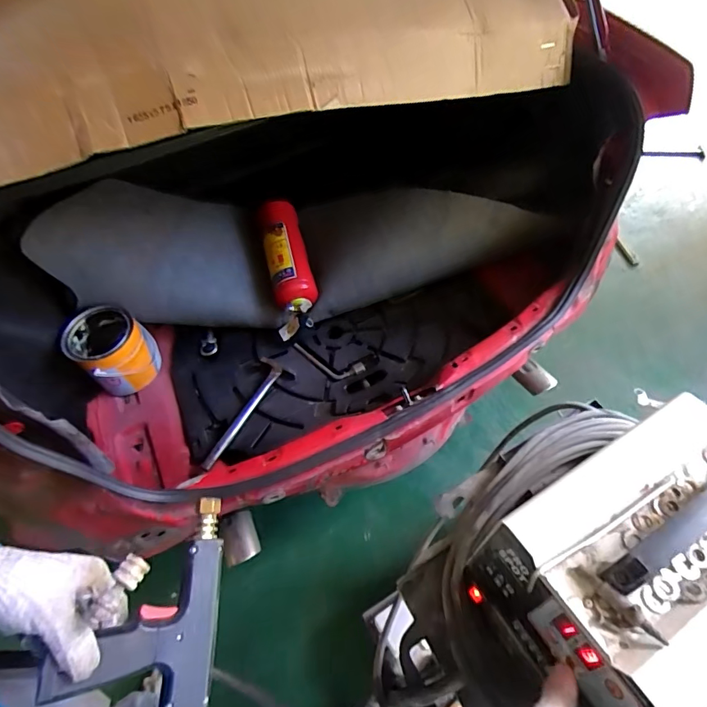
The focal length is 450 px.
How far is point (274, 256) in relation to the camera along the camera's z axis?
47.08 inches

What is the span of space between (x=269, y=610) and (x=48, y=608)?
989mm

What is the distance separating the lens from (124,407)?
115.3 centimetres

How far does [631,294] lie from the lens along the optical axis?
1828mm

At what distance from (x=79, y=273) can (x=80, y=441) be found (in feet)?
1.696

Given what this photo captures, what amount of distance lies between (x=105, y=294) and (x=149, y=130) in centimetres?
56.0

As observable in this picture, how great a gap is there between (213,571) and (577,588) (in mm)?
378

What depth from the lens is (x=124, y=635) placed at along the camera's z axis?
42.5 cm

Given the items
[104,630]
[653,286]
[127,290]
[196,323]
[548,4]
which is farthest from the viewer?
[653,286]

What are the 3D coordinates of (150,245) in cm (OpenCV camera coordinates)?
(-48.5, -25.9, 106.9)

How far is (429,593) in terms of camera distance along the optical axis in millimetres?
650

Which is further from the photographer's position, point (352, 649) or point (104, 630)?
point (352, 649)

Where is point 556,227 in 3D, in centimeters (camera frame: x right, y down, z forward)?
(46.9, -29.2, 103.4)

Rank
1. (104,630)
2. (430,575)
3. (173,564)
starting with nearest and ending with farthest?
(104,630)
(430,575)
(173,564)

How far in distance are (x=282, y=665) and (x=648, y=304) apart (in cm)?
180.7

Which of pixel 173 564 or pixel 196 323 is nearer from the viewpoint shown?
pixel 173 564

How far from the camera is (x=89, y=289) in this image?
1.088 metres

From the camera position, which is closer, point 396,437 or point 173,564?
point 396,437

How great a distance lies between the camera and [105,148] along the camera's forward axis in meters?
0.662

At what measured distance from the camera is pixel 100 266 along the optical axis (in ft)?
3.494

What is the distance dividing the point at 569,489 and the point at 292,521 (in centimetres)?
101.4

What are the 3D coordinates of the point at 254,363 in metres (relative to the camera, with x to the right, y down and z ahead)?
(-0.257, 0.027, 1.154)

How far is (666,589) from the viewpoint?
441 millimetres
